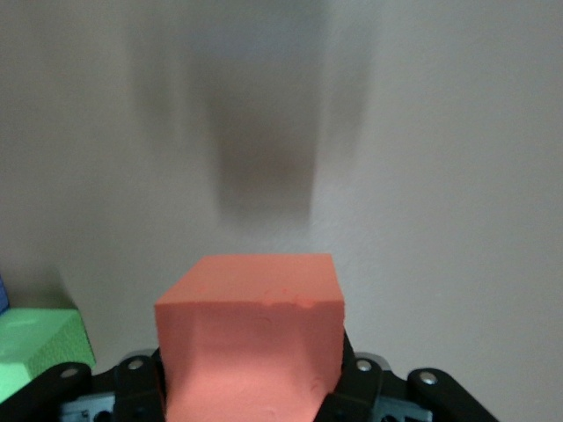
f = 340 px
> Farther one, the spot at (296, 165) or the orange matte foam cube at (251, 338)?
The farther one is the spot at (296, 165).
> Where along the depth axis is the spot at (84, 231), counting from the camera? I need it in centimeters.
Looks like 25.8 cm.
> Kindly provide the distance between the spot at (254, 291) and the orange matte foam cube at (251, 338). I need it in centimeters.
About 1.5 cm.
> Is it the case that the spot at (309, 342) is closer to the camera than the spot at (345, 218)? (yes/no)
Yes.
> What's the camera depth reading for the spot at (254, 291)? I need it in centimeters.
11.4 cm, roughly.
> Measured from the camera, is the spot at (521, 169) farther than the spot at (267, 298)? (yes/no)
Yes.
